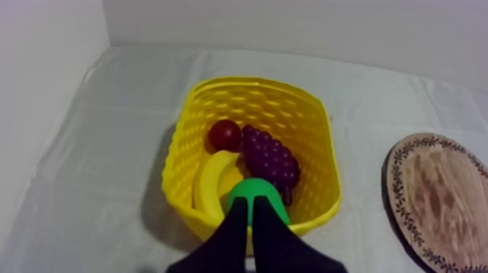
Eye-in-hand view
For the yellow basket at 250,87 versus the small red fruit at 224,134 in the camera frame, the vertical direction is up.
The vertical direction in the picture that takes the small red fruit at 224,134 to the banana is down.
